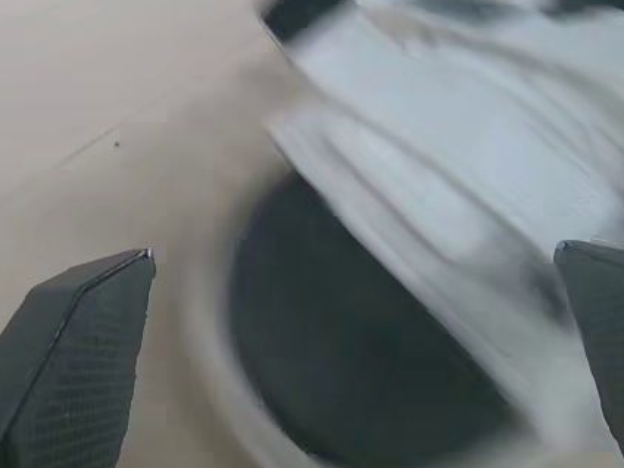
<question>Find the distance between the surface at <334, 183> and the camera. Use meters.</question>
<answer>0.146 m</answer>
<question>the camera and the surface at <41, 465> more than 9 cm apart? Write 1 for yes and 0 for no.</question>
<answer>0</answer>
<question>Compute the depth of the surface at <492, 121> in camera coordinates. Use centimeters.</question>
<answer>14.2 cm</answer>
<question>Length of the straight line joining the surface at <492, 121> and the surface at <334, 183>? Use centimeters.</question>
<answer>4.1 cm</answer>
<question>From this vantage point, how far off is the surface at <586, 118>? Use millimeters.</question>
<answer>138 mm</answer>
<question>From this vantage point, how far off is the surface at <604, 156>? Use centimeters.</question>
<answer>13.4 cm</answer>
